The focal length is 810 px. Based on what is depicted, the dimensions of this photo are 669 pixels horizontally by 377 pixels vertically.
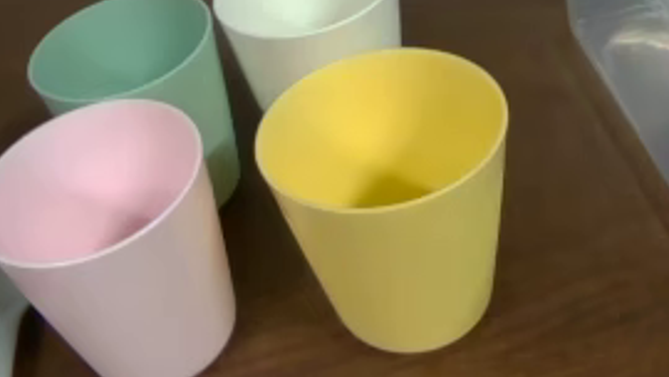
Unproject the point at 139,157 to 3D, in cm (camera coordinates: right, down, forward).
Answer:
(-7.2, -1.2, 29.4)

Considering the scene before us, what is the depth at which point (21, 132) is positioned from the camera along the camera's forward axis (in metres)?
0.438

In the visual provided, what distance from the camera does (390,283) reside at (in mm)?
253

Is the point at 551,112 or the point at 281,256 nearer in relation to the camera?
the point at 281,256

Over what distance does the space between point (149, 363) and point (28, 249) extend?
0.057 m

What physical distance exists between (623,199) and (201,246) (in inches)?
6.50

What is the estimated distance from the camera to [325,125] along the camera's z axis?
0.283m

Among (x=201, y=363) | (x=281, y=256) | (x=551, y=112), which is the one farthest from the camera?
(x=551, y=112)

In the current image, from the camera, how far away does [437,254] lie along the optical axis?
24.5 cm

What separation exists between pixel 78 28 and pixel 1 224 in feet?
0.381

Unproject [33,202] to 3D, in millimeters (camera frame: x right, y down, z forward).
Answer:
(-105, 5, 279)

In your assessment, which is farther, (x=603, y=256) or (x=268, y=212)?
(x=268, y=212)

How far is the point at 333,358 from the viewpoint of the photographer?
0.969 ft

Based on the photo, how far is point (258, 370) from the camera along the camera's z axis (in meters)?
0.297

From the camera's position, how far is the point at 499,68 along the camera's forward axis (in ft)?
1.297

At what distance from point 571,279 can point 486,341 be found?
0.130 feet

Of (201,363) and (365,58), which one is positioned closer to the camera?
(365,58)

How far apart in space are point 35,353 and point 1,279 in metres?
0.046

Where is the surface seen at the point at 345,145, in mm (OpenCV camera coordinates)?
(4, -16, 292)

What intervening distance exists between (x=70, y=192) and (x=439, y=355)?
143mm

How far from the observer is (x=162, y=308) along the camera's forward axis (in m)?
0.264

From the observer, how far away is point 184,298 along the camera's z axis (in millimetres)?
271

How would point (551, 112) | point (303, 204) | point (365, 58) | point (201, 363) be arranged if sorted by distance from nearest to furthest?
point (303, 204), point (365, 58), point (201, 363), point (551, 112)
